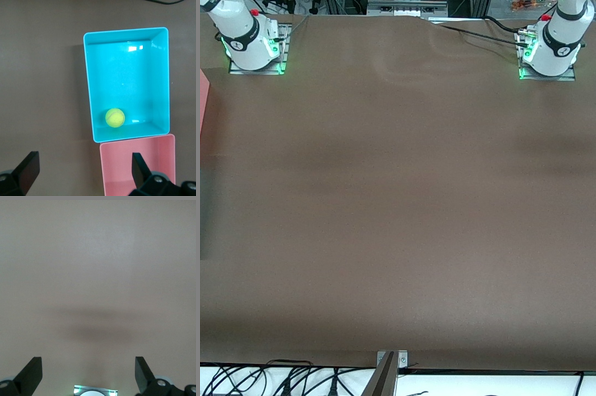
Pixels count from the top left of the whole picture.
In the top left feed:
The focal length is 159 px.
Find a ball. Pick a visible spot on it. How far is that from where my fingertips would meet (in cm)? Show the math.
Where the fingertips would meet: pixel (86, 156), depth ≈ 16.4 cm
Ball: pixel (114, 117), depth ≈ 50.8 cm
Ahead = object depth - fingertip depth = 50.8 - 16.4 = 34.4 cm
Right of the fingertips ≈ 6.6 cm
Down from the fingertips ≈ 0.2 cm
Straight-line distance = √(ahead² + right² + down²) = √(34.4² + 6.6² + 0.2²) = 35.0 cm
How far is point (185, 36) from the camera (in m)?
0.543
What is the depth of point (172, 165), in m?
0.514
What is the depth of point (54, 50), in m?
0.521
